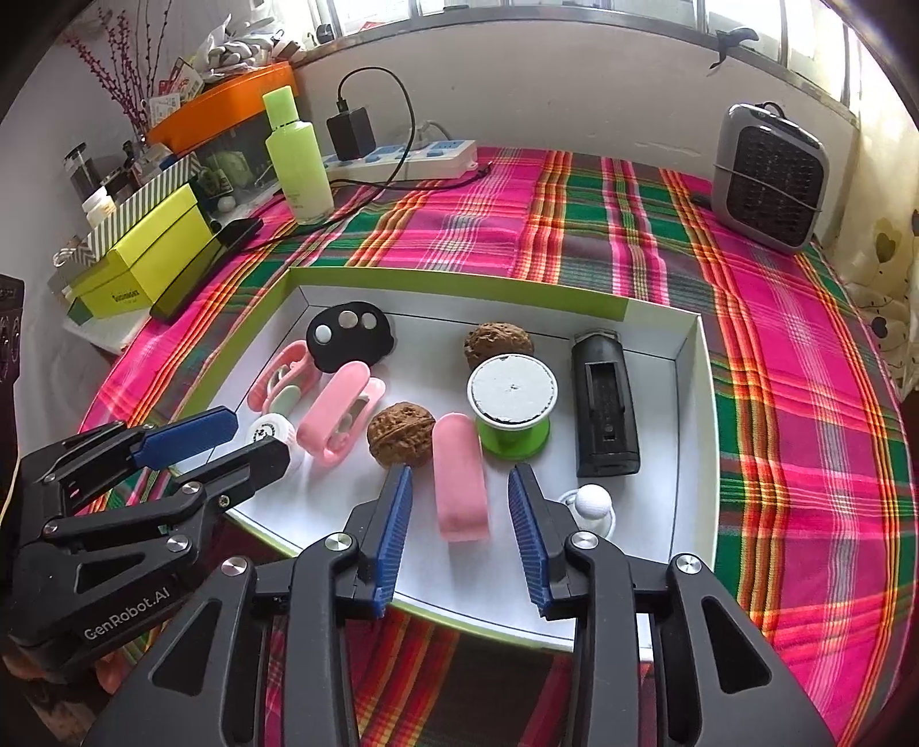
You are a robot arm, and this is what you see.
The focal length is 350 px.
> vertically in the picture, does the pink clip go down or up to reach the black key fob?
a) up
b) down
a
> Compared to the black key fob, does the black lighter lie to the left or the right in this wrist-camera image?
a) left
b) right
b
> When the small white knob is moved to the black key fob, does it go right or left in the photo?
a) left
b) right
a
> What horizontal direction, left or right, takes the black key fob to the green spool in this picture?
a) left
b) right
b
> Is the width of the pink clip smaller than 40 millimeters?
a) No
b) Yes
b
